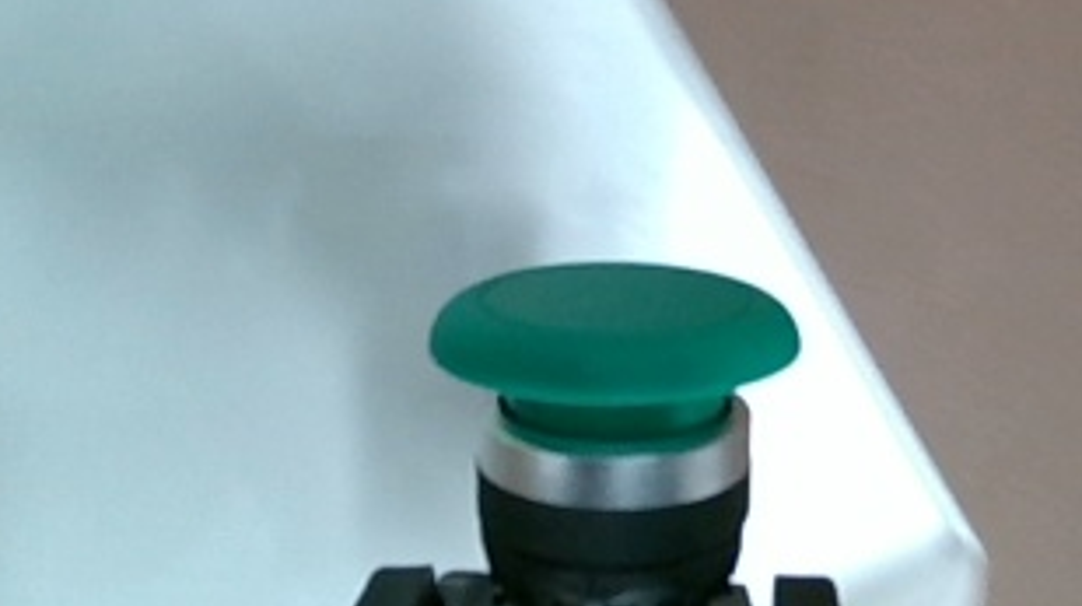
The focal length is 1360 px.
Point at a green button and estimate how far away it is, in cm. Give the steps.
Position in the image: (611, 341)
Endpoints: (432, 357), (796, 357)
Size in the image = 796 - 432 = 364 px
True size ≈ 3.8 cm
Distance = focal length · true size / size in the image = 1360 · 3.8 / 364 = 14.2 cm
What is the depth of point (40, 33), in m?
0.26
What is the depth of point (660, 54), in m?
0.29
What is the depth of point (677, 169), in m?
0.29
